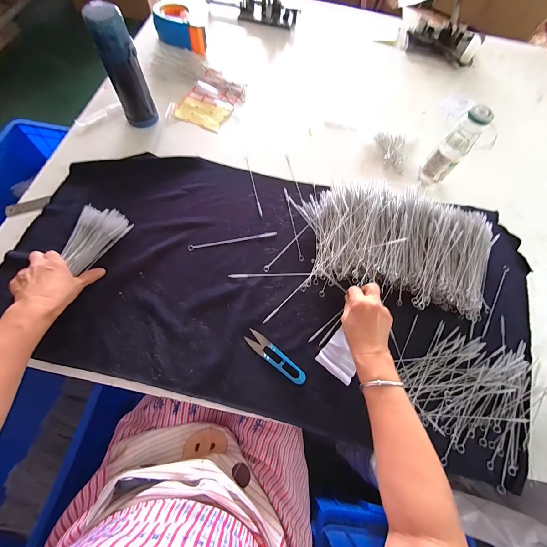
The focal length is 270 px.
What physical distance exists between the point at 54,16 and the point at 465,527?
93.19 inches

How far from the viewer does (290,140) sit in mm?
629

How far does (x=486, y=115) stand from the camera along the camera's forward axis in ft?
1.534

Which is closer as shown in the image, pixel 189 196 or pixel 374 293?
pixel 374 293

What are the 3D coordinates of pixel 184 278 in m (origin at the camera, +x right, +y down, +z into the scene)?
(-0.158, 0.009, 0.484)

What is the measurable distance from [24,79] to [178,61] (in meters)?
1.263

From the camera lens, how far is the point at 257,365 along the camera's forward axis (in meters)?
0.441

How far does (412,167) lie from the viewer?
2.029 feet

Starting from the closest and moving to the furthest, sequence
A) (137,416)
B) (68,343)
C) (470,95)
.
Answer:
(68,343) < (137,416) < (470,95)

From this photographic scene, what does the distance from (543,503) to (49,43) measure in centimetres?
253.5

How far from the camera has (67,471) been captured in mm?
512

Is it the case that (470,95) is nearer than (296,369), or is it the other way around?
(296,369)

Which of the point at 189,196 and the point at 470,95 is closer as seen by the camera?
the point at 189,196

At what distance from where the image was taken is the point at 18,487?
673 mm

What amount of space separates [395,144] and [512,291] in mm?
397

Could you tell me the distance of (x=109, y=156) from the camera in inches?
21.79

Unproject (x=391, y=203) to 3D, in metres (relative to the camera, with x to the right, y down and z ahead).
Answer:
(0.224, -0.131, 0.513)

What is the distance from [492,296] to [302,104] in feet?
1.974

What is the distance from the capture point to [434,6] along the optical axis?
129.9 centimetres

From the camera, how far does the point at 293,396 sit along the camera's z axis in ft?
1.399

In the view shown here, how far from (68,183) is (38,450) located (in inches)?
27.24

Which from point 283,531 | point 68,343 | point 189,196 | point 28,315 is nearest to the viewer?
point 28,315

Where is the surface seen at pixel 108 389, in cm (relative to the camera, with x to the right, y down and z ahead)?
(-34.9, 24.5, 57.3)
